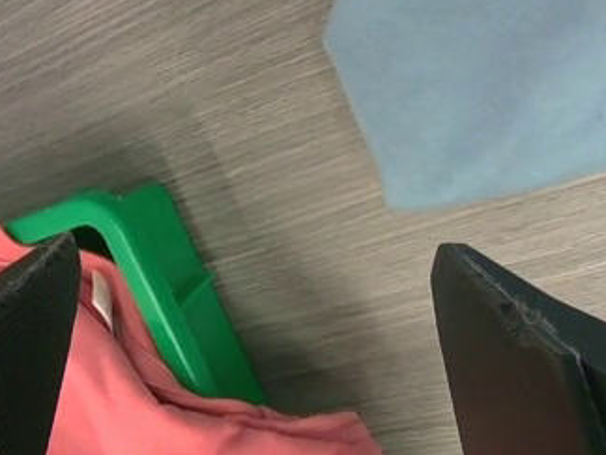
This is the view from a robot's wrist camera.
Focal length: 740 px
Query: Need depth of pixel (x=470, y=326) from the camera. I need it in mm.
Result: Approximately 127mm.
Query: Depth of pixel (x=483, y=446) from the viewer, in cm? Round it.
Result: Maybe 12cm.
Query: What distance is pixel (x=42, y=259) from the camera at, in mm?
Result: It's roughly 131mm from the lens.
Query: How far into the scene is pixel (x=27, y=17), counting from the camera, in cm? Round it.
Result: I'd say 34cm.
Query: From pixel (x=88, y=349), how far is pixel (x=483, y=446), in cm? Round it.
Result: About 22cm apart.
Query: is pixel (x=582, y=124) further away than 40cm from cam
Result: No
